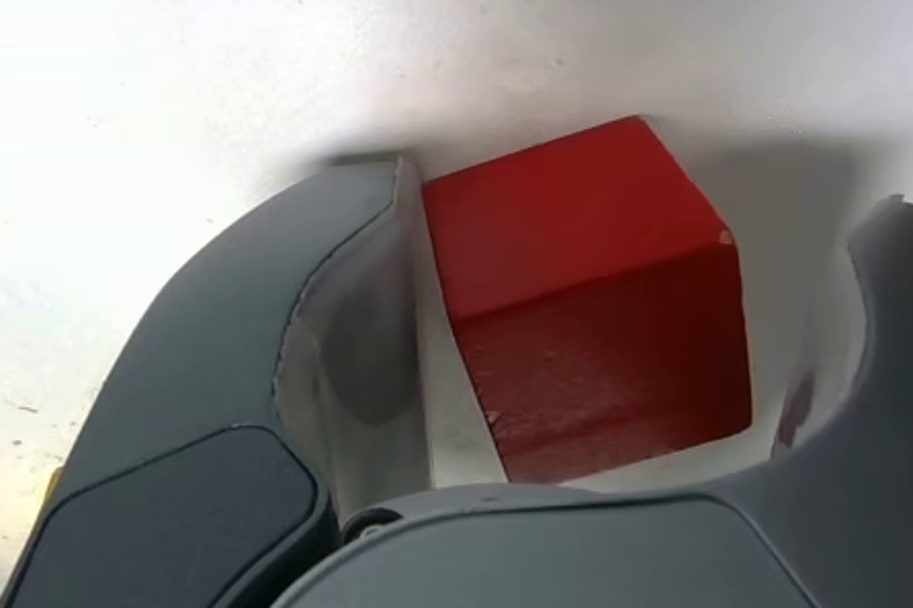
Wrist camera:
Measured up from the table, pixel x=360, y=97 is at 0 cm.
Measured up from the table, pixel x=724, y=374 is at 4 cm.
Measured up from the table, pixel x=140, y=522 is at 8 cm.
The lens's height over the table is 12 cm.
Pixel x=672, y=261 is 4 cm above the table.
